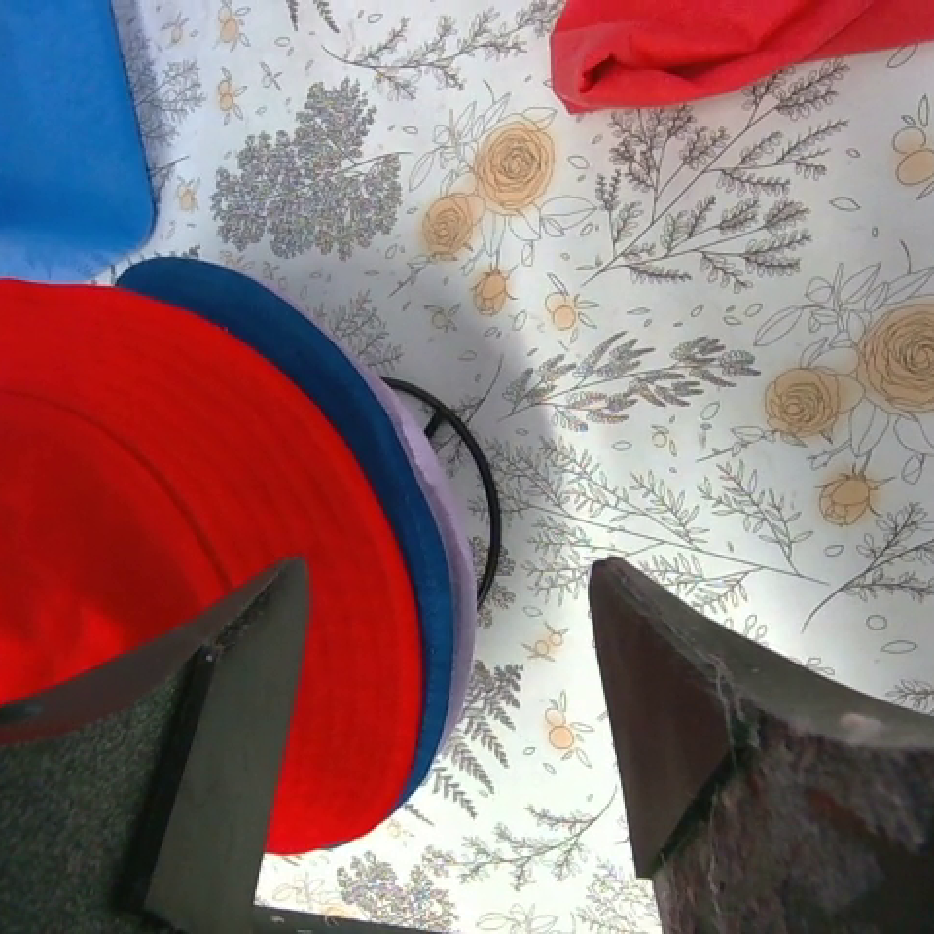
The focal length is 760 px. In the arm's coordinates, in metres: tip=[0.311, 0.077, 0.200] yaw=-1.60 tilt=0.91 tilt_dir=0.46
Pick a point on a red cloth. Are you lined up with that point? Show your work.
Red cloth: pixel (621, 53)
Going straight down, the gripper lands at: (696, 479)
Error right in the picture ≈ -0.015 m
Error up in the picture ≈ 0.152 m
Picture right, in the arm's axes = (cos(yaw), sin(yaw)) = (cos(-1.60), sin(-1.60)) = (-0.029, -1.000)
Picture up, in the arm's axes = (-sin(yaw), cos(yaw)) = (1.000, -0.029)
Move = error right · picture right + error up · picture up = -0.015 · (-0.029, -1.000) + 0.152 · (1.000, -0.029) = (0.152, 0.011) m
New position = tip + move = (0.311, 0.077) + (0.152, 0.011) = (0.463, 0.088) m
Length of the move = √(0.152² + 0.011²) = 0.152 m
Lined up (within 0.02 m)? 0.152 ≥ 0.02, so no
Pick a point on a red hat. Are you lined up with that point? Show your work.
Red hat: pixel (102, 462)
Going straight down, the gripper lands at: (696, 479)
Error right in the picture ≈ -0.111 m
Error up in the picture ≈ 0.017 m
Picture right, in the arm's axes = (cos(yaw), sin(yaw)) = (cos(-1.60), sin(-1.60)) = (-0.029, -1.000)
Picture up, in the arm's axes = (-sin(yaw), cos(yaw)) = (1.000, -0.029)
Move = error right · picture right + error up · picture up = -0.111 · (-0.029, -1.000) + 0.017 · (1.000, -0.029) = (0.020, 0.111) m
New position = tip + move = (0.311, 0.077) + (0.020, 0.111) = (0.331, 0.188) m
Length of the move = √(0.020² + 0.111²) = 0.113 m
Lined up (within 0.02 m)? 0.113 ≥ 0.02, so no
